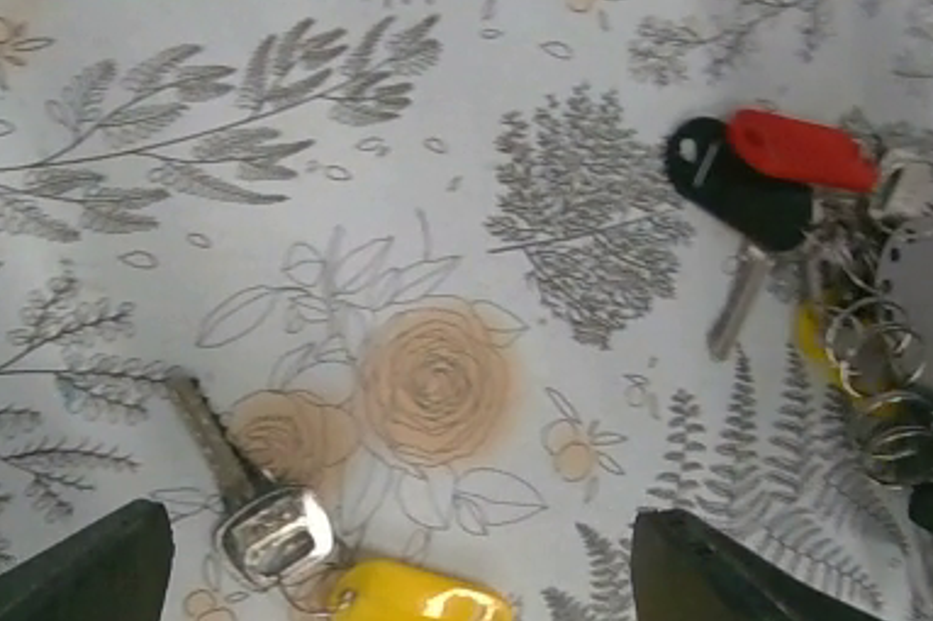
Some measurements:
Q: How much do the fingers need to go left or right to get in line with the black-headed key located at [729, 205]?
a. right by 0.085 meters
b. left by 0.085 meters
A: a.
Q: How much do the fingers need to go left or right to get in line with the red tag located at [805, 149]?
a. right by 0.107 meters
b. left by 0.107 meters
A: a.
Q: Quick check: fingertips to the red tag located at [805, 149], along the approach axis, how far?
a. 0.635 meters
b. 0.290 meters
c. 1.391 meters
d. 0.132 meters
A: d.
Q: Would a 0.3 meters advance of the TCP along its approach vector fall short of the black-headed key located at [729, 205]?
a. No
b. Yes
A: a.
